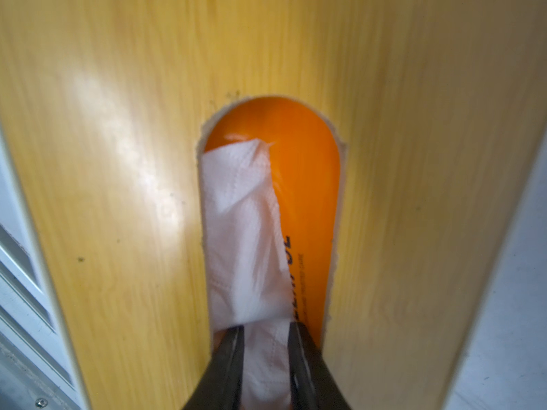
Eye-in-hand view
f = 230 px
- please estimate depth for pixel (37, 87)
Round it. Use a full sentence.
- From the viewpoint of this photo, pixel (37, 87) is 6 centimetres away.
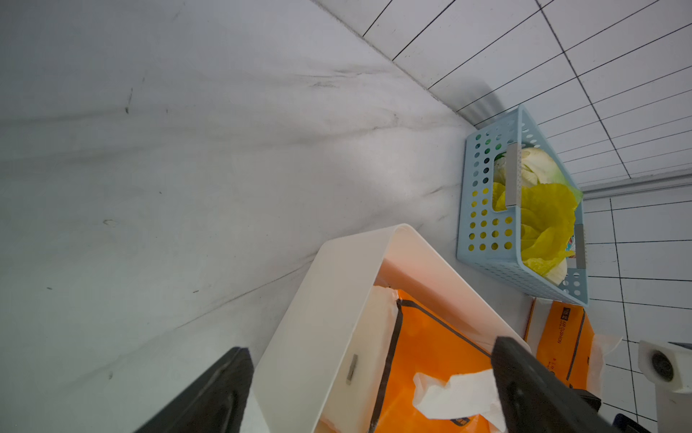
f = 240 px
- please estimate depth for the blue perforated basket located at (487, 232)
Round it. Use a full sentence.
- From the viewpoint of this photo, the blue perforated basket located at (487, 232) is 31 centimetres away.
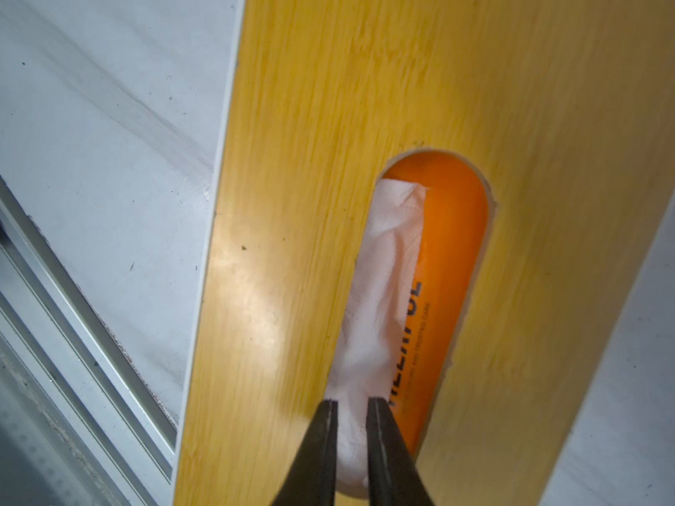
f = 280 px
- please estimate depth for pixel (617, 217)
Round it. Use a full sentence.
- From the viewpoint of this photo, pixel (617, 217) is 8 centimetres away.
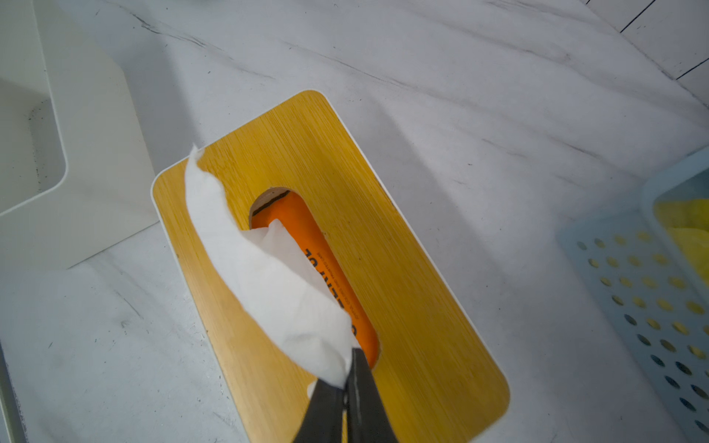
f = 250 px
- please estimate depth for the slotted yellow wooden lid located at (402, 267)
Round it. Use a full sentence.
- From the viewpoint of this photo, the slotted yellow wooden lid located at (402, 267) is 14 centimetres away.
